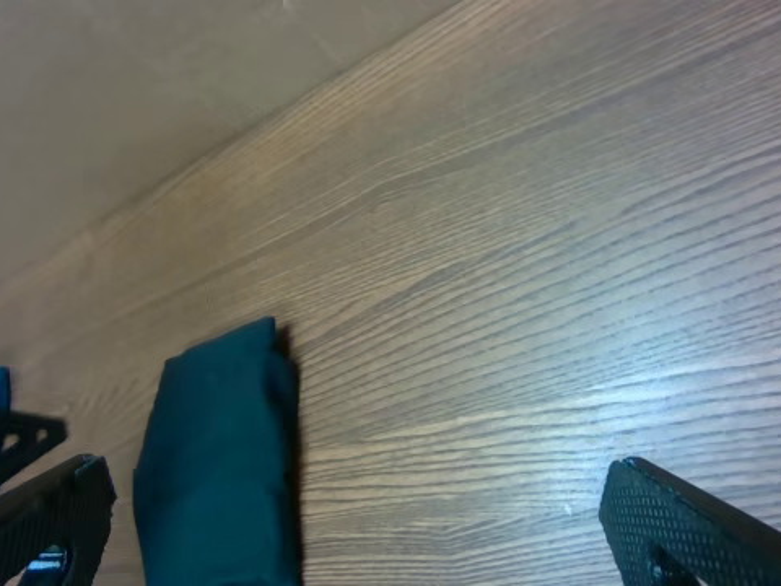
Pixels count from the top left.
Query: lateral/vertical alignment correction for the dark garment at [215, 513]
I need it in cm. Answer in JSON. Count left and down as positive.
Result: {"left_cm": 12.3, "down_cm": 29.1}
Query: how far do the fingers have to go forward to get to the dark garment at [215, 513]
I need it in cm. Answer in JSON.
Result: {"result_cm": 26.0}
